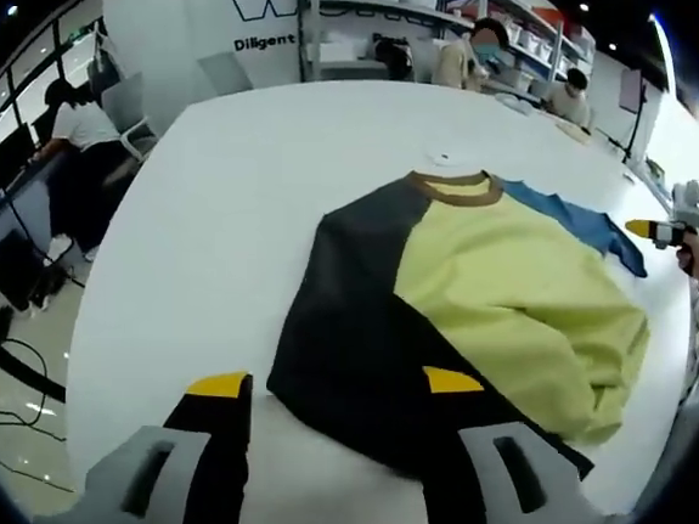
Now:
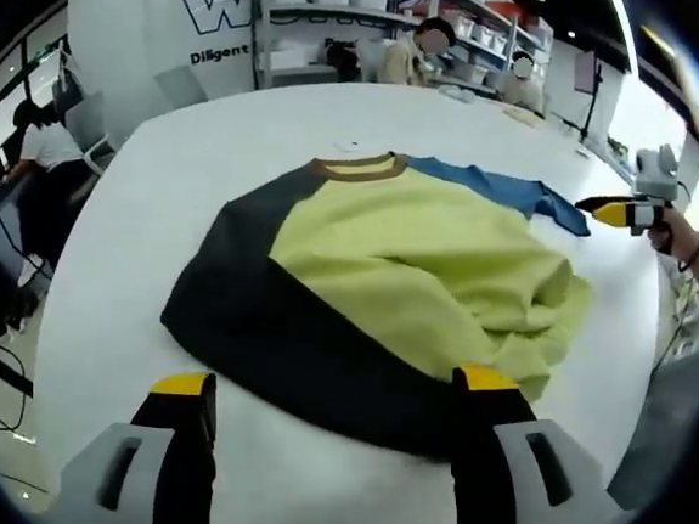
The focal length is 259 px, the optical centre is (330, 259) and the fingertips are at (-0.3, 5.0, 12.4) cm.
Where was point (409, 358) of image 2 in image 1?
[532, 416]
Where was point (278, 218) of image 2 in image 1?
[397, 244]
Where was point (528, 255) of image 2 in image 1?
[620, 311]
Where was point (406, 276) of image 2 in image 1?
[537, 332]
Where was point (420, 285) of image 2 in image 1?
[550, 342]
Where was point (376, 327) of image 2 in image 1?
[509, 386]
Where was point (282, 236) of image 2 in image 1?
[404, 269]
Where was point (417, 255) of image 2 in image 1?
[537, 306]
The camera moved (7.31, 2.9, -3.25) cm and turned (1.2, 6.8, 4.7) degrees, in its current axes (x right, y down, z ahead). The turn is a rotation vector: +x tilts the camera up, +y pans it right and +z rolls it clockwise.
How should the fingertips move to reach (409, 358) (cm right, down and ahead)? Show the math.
Match in image 1: (532, 416)
Lens distortion: too large to triangulate
Depth ≈ 14.7 cm
Right of the camera ≈ 4.9 cm
Down from the camera ≈ 6.1 cm
From the fingertips = (right, down, depth) − fingertips = (4.9, 6.1, 14.7) − (-0.3, 5.0, 12.4) = (5.2, 1.1, 2.3) cm
Between the fingers? no
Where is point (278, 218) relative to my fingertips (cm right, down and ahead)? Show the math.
Match in image 1: (397, 244)
Lens distortion: small
With the camera's turn undone = (397, 244) rotated by (-1.2, -6.8, -4.7) degrees = (364, 246)
Shift in x = 364 − 278 = 86 px
Pixels from centre = 364 − 330 = 34 px
Depth = (focal length × move right − pixels from centre × move ahead) / shift = (259 × 7.31 − 34 × (-3.25)) / 86 = (1893.29 − (-110.5)) / 86 = 2003.79 / 86 = 23.3 cm
Right of the camera = (x − centre x) × depth / focal length = (278 − 330) × 23.3 / 259 = -4.7 cm
Down from the camera = (y − centre y) × depth / focal length = (218 − 259) × 23.3 / 259 = -3.7 cm
From the fingertips = (right, down, depth) − fingertips = (-4.7, -3.7, 23.3) − (-0.3, 5.0, 12.4) = (-4.4, -8.7, 10.9) cm
Between the fingers? no
